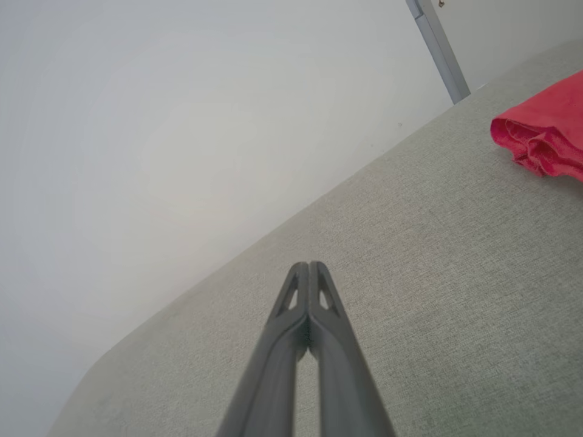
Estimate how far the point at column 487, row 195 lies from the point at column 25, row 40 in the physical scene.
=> 659 mm.
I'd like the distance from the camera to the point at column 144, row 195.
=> 562 mm.
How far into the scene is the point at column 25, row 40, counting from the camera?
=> 456 mm.
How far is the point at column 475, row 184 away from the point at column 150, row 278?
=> 595 mm.
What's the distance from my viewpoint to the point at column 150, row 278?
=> 618 mm.
